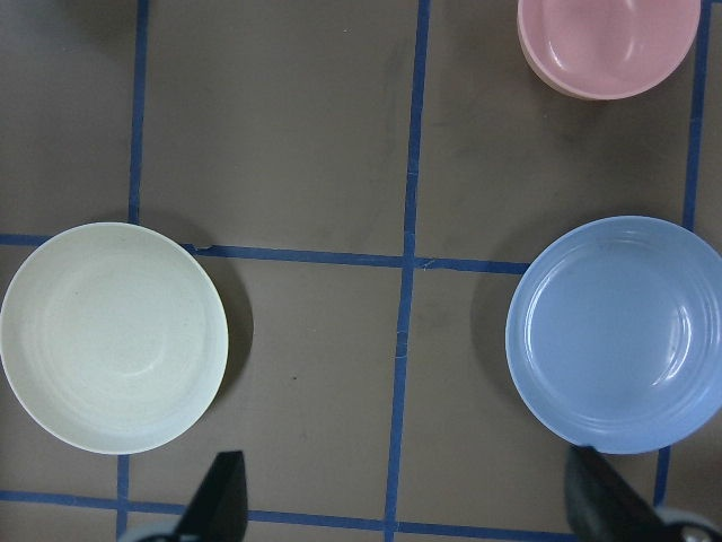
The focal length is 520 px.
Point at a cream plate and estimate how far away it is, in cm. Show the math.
Position in the image: (114, 335)
Edge pixels: (114, 223), (114, 454)
Apparent span = 454 - 223 = 231 px
Real span: about 20.1 cm
Depth = focal length * real span / apparent span = 520 * 20.1 / 231 = 45.2 cm
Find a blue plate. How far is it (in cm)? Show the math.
Position in the image: (614, 333)
Edge pixels: (613, 217), (613, 453)
Apparent span = 453 - 217 = 236 px
Real span: about 20.1 cm
Depth = focal length * real span / apparent span = 520 * 20.1 / 236 = 44.3 cm
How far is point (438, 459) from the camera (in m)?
0.472
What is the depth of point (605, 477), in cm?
12.7
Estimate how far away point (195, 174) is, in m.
0.465
